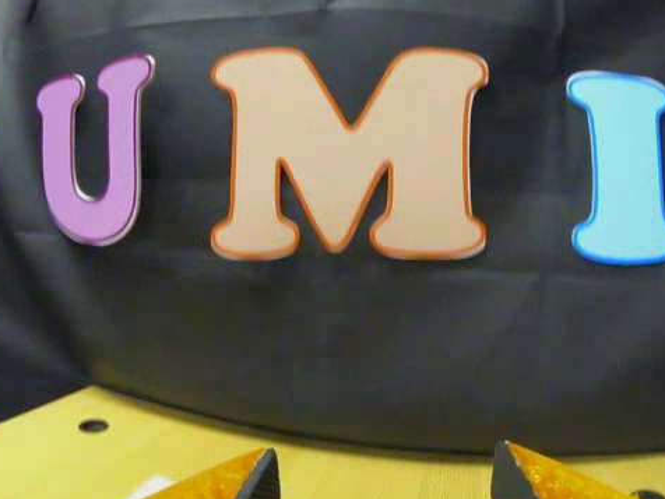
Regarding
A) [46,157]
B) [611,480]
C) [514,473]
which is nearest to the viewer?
[514,473]

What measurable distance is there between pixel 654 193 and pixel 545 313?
0.802 feet

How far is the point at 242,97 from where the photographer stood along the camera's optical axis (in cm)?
55.2

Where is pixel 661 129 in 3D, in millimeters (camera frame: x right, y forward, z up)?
(443, 473, 196)

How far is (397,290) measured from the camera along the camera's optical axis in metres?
0.57

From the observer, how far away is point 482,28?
1.664 feet

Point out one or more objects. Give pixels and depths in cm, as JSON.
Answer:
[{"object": "tabletop", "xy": [95, 427], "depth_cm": 64.7}, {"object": "black booth cloth", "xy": [383, 354], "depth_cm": 59.0}]

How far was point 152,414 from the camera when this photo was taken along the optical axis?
0.73m

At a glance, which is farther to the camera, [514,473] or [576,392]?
[576,392]

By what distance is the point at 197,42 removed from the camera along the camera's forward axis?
56.4 cm

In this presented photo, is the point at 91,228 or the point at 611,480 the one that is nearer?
the point at 611,480

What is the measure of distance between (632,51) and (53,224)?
0.96m

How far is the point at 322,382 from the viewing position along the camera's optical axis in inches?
24.66

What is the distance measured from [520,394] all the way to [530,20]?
1.951 ft

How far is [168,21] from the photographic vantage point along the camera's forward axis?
0.57m

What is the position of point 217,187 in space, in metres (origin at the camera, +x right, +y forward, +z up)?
(-0.156, 0.586, 0.094)

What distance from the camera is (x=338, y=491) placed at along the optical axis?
0.53 metres

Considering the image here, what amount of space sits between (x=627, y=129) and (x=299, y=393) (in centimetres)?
63.8
